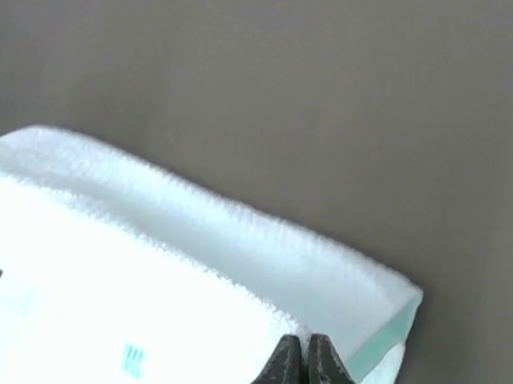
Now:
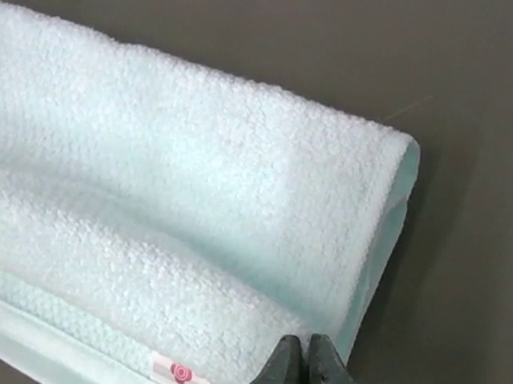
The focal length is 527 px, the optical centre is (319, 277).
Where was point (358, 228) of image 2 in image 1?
out of view
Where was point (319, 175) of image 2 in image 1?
hidden
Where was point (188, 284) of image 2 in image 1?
out of view
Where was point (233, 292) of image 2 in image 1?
out of view
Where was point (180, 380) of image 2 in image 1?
out of view
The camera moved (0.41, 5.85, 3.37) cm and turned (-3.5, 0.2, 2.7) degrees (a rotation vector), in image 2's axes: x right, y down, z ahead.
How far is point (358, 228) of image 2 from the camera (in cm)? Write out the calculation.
Match in image 1: out of view, so can't triangulate
Depth by eye ≈ 16.3 cm
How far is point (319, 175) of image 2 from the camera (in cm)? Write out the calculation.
Match in image 1: hidden, so can't triangulate
Depth by eye ≈ 17.0 cm
